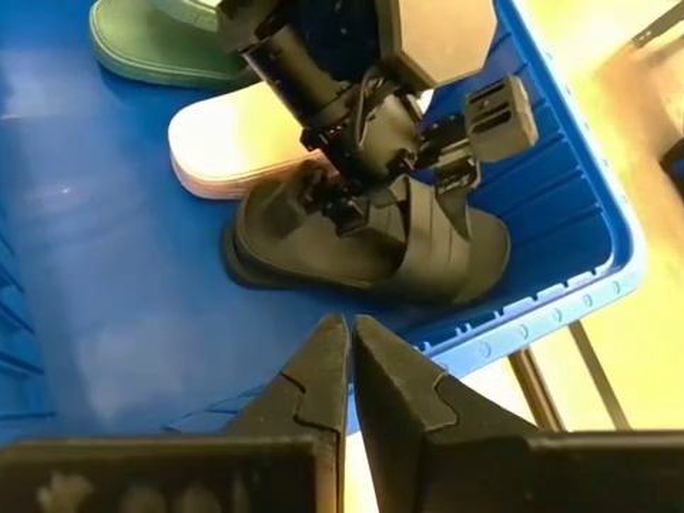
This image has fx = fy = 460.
**Could you check if point [7, 412] is closer to the camera than 20 inches?**
yep

**Given point [405, 36] and point [237, 194], return the one farther from the camera.**
point [237, 194]

**Judge whether point [47, 280] lies more than 20 inches away from the camera.**
nope

**Find the distance between point [140, 267] and the camera. Report lengths in inches. Just the number.**
15.2

**Find the real distance, not the image one, between point [656, 358] and point [331, 257]. Report lengths in inches. Just the number.**
78.4

**What's the depth to point [656, 358]? Report lengths in inches. Just the number.**
74.1

**From this vantage point, how far off is point [331, 257]? Report lengths in inches. Just the number.**
14.9

**Distance from point [140, 267] to point [405, 36]? Report lengths in inches. Just the number.**
11.6

